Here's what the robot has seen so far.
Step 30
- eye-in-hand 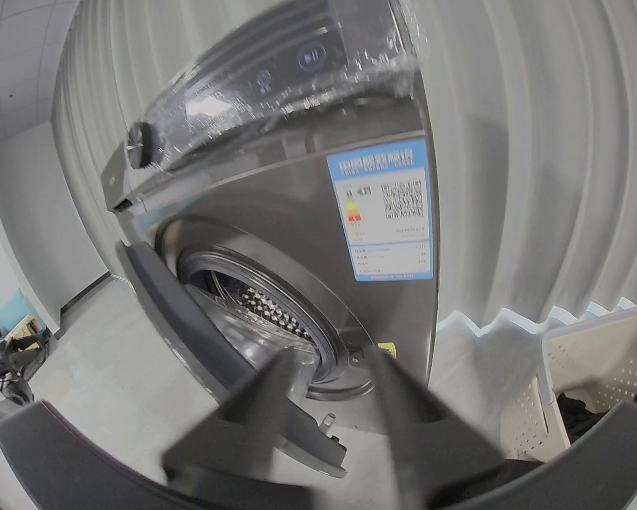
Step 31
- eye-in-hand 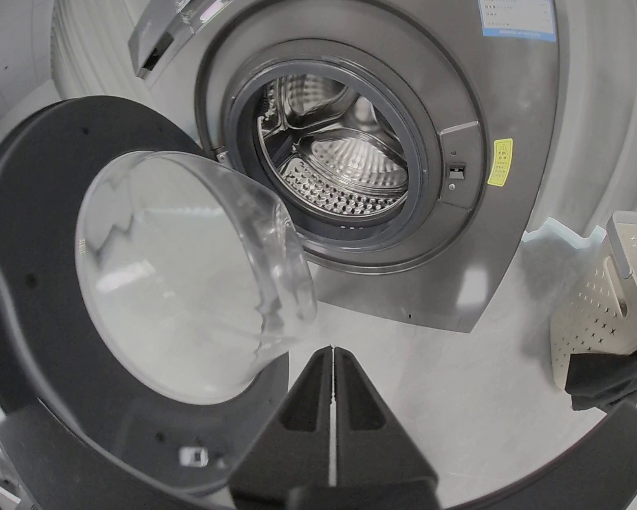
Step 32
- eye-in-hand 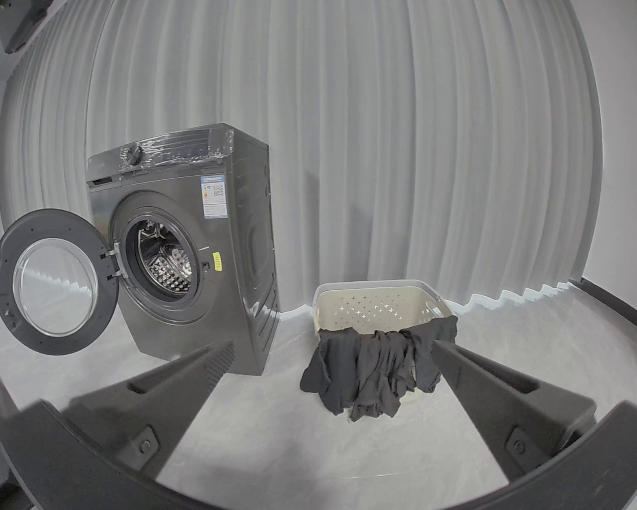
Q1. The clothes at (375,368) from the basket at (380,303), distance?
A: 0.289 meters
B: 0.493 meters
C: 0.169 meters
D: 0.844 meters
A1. A

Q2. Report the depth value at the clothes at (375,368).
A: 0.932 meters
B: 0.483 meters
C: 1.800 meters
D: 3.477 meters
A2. B

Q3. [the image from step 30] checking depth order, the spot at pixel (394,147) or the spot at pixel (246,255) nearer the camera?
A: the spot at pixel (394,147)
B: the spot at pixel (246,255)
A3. A

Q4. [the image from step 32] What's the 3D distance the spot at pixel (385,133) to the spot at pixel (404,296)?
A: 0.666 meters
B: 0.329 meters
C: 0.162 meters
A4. A

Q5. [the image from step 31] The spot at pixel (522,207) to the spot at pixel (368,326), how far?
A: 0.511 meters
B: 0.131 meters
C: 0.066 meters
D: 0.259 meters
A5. A

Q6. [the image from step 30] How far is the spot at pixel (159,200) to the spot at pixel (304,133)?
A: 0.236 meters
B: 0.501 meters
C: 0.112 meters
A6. A

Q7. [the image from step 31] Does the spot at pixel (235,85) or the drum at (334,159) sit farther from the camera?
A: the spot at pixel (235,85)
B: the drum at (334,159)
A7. B

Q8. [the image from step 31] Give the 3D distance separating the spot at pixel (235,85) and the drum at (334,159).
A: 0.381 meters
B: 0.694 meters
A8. A

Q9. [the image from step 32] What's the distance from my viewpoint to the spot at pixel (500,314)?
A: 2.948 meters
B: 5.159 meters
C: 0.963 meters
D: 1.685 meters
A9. C

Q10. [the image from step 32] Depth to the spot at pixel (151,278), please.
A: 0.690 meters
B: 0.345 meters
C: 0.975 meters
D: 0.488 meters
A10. A

